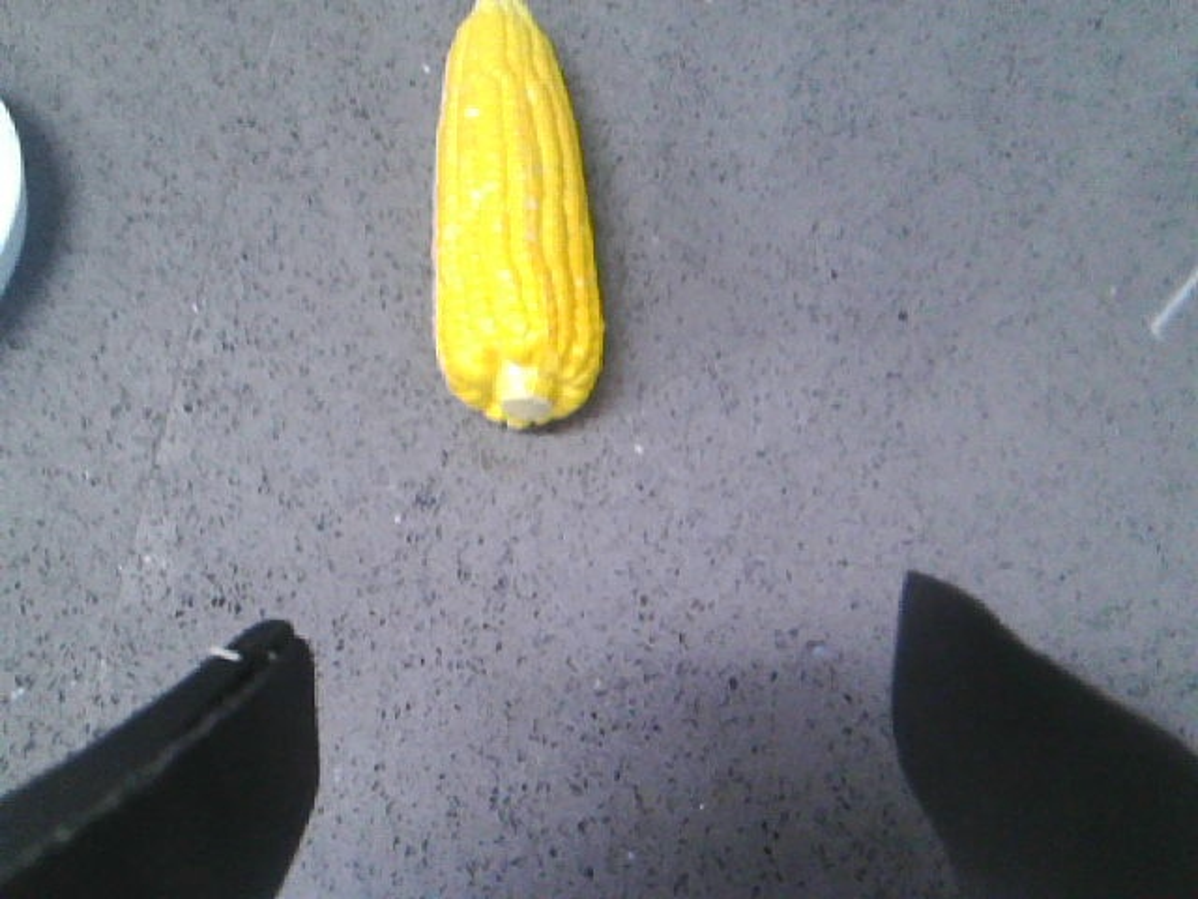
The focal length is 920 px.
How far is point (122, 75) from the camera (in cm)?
36.0
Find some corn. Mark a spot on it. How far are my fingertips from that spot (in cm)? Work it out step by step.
Where the fingertips would meet: pixel (616, 680), depth ≈ 11.7 cm
Corn: pixel (517, 328), depth ≈ 25.5 cm
Ahead = object depth - fingertip depth = 25.5 - 11.7 = 13.8 cm
Right of the fingertips ≈ -2.4 cm
Down from the fingertips ≈ -5.9 cm
Total distance = sqrt(ahead^2 + right^2 + down^2) = sqrt(13.8^2 + (-2.4)^2 + (-5.9)^2) = 15.2 cm
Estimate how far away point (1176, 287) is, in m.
0.320
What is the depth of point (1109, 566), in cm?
27.3
